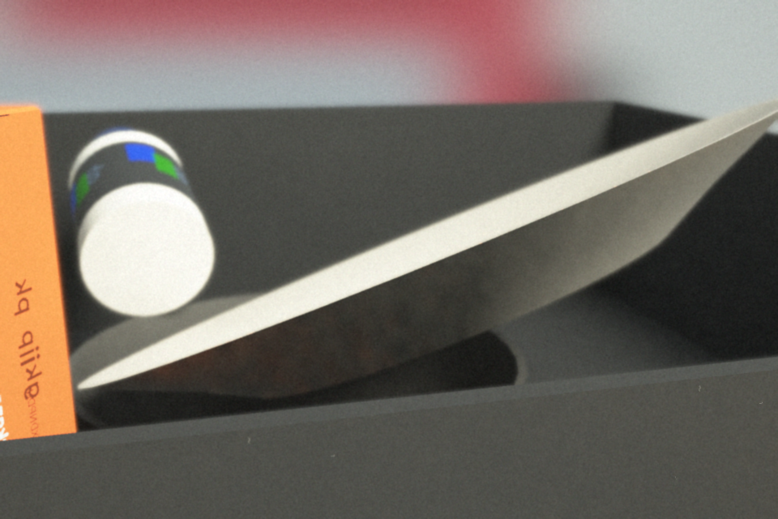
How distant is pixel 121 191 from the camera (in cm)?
36.8

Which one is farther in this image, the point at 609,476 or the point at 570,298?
the point at 570,298

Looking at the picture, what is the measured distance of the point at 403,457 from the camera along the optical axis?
0.478 ft

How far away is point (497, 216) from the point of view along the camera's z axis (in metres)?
0.412

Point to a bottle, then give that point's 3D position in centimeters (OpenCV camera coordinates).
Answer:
(138, 225), at (-9.4, -1.3, 36.3)

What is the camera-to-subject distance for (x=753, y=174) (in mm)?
460

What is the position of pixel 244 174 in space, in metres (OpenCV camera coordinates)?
(-0.078, -0.046, 0.527)

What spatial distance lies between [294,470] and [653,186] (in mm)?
115

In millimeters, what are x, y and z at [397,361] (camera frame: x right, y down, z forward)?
(2, 26, 249)

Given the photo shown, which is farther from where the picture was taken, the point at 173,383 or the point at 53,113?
the point at 53,113

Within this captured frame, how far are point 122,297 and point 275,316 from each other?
0.059 m

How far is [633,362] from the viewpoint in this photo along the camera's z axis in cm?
48.8

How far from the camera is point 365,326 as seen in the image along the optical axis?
0.222 metres

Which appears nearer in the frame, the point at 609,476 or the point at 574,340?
the point at 609,476

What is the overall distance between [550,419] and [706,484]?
0.109 feet

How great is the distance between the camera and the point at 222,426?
0.138 meters

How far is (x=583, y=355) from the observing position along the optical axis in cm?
49.7

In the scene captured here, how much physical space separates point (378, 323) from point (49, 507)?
102mm
